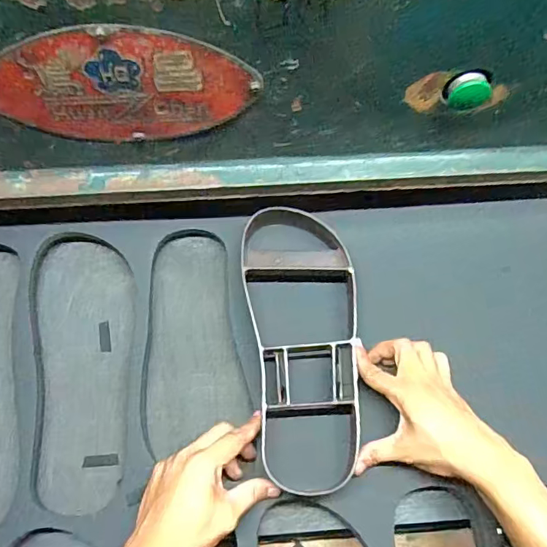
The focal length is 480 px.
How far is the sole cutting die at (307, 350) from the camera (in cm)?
50.3
